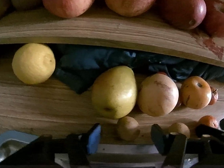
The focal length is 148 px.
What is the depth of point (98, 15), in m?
0.167
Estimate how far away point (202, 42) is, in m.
0.185
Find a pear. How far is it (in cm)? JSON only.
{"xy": [114, 91], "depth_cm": 14.4}
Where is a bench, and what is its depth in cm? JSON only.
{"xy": [16, 104], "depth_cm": 16.0}
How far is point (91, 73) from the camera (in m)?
0.186
